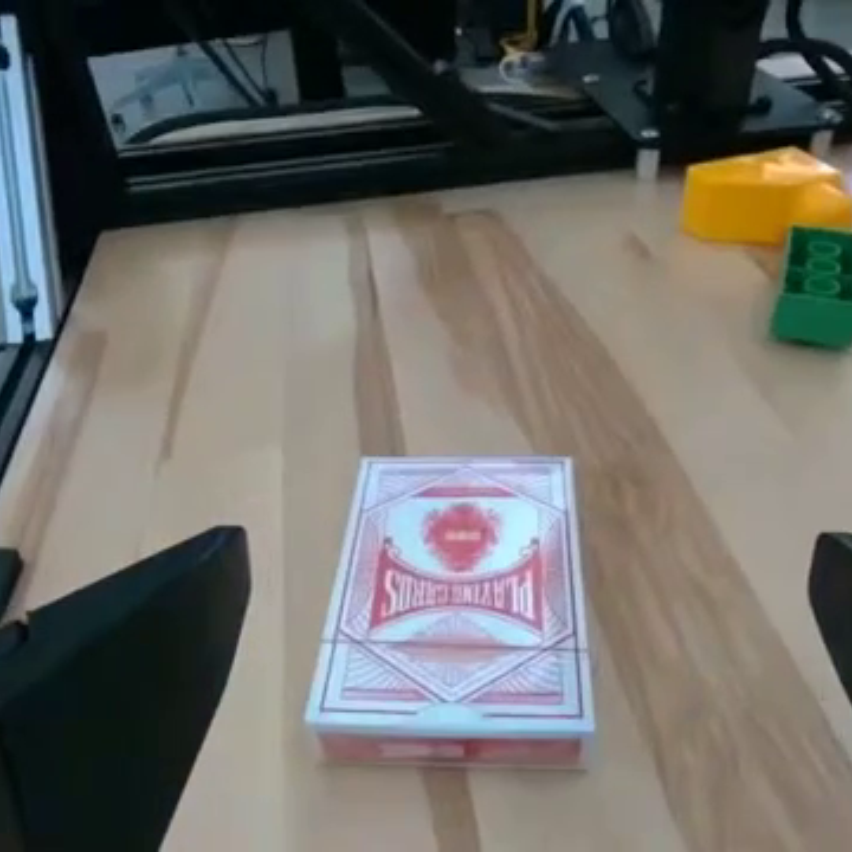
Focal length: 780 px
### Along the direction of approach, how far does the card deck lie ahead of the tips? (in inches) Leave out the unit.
2.9

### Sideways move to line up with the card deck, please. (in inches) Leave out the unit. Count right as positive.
-0.4

